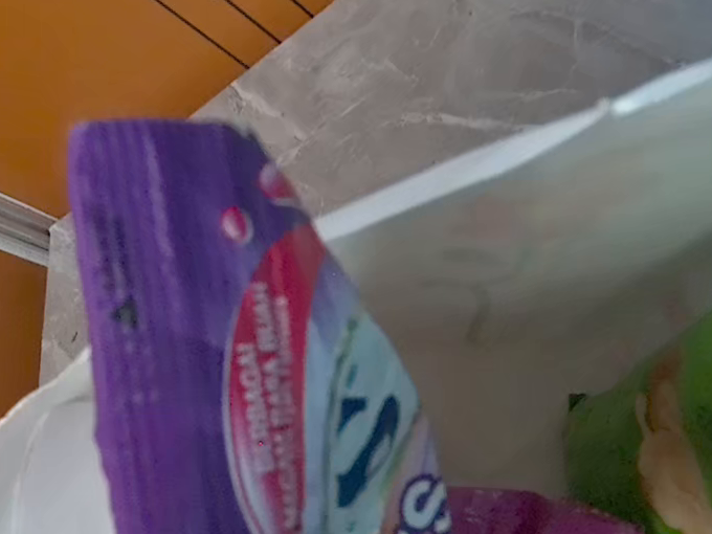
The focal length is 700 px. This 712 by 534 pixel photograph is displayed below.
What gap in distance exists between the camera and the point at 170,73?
64.0cm

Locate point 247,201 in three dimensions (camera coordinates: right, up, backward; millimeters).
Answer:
(-12, 6, -75)

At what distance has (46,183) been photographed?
74.7 cm

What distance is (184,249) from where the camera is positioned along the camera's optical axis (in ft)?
0.220

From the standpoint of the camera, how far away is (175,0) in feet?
1.910

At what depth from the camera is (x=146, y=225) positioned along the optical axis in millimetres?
65

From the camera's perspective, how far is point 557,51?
1.456 ft

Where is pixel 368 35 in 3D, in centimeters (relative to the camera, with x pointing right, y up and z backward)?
(0.1, 15.0, -54.2)

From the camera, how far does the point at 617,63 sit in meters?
0.420

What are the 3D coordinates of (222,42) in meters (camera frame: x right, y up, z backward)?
(-0.119, 0.177, -0.625)

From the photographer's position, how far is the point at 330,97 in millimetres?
547

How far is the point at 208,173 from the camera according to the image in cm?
7.1
